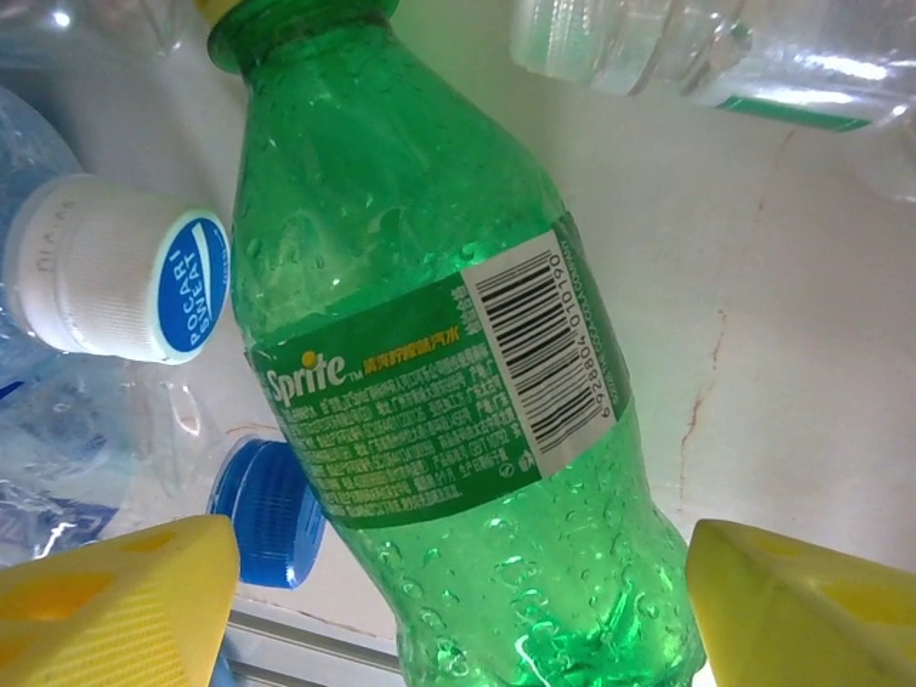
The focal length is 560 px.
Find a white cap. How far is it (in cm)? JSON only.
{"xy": [116, 271], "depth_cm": 8.8}
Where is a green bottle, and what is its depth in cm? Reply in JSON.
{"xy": [434, 357], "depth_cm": 7.6}
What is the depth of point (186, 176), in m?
0.124
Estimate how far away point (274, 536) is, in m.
0.121
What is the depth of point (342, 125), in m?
0.081
